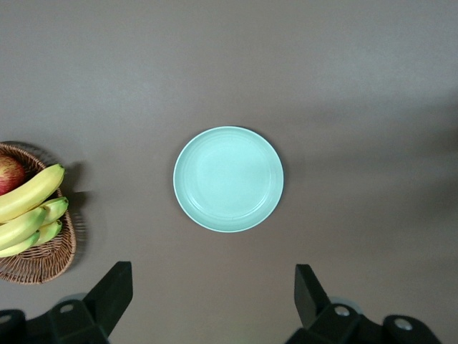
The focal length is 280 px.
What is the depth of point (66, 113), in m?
0.491
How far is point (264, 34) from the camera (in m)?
0.465
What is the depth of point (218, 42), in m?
0.467
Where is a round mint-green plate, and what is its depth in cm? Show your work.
Position in the image: (227, 173)
Opposite edges: (173, 179), (283, 179)
Apparent size = 283 - 173 = 110 px
Physical size ≈ 19.9 cm
Depth = focal length · physical size / apparent size = 280 · 19.9 / 110 = 50.7 cm
